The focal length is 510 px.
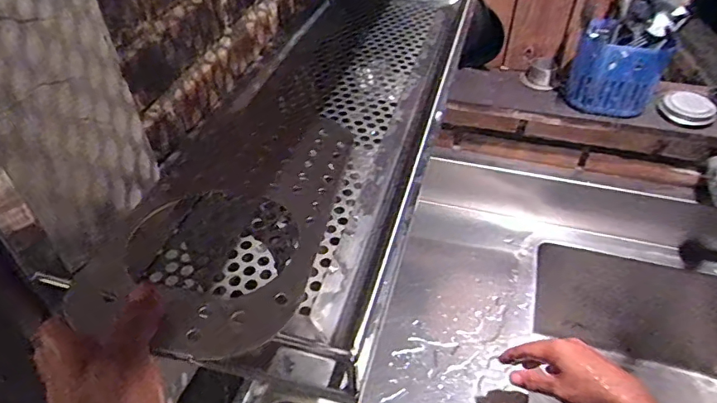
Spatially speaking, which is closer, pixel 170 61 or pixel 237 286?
pixel 237 286

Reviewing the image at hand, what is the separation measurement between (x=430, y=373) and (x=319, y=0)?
592 millimetres

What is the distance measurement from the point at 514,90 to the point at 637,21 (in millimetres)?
215

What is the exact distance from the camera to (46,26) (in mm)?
327

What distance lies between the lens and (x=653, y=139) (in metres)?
0.88

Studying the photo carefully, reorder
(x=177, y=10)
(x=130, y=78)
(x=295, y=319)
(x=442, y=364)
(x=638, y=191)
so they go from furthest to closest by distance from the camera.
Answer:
(x=638, y=191)
(x=442, y=364)
(x=177, y=10)
(x=130, y=78)
(x=295, y=319)

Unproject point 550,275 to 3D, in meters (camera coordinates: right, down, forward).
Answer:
(0.404, 0.156, 1.061)

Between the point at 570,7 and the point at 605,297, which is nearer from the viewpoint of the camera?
the point at 570,7

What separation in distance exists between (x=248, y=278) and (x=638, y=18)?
2.380 ft

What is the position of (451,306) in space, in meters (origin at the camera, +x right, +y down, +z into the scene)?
(0.159, 0.179, 0.862)

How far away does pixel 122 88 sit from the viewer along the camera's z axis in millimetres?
403

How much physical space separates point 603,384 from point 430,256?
1.462 feet

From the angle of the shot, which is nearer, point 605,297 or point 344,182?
point 344,182

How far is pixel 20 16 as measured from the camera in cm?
30.9

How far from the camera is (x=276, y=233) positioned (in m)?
0.43

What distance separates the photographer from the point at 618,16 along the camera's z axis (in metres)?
0.80

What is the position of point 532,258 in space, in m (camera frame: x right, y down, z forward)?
(0.327, 0.107, 0.950)

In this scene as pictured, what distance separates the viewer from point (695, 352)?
3.566ft

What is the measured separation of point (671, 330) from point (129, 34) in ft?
3.76

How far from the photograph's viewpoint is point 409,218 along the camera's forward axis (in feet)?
1.47

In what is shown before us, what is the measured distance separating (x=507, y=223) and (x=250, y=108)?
1.950 feet

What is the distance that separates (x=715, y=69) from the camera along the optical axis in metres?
2.19

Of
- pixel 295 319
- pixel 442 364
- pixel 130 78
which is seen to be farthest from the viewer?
pixel 442 364
